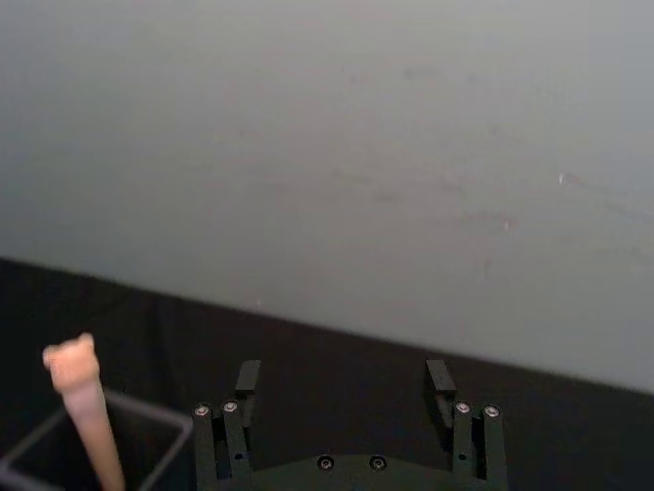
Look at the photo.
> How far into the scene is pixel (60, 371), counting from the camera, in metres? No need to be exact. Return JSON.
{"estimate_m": 0.18}
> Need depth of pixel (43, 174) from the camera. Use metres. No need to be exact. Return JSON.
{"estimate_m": 0.53}
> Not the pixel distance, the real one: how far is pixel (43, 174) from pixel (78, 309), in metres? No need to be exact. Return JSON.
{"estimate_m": 0.19}
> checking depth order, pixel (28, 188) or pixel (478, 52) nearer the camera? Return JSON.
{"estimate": "pixel (478, 52)"}
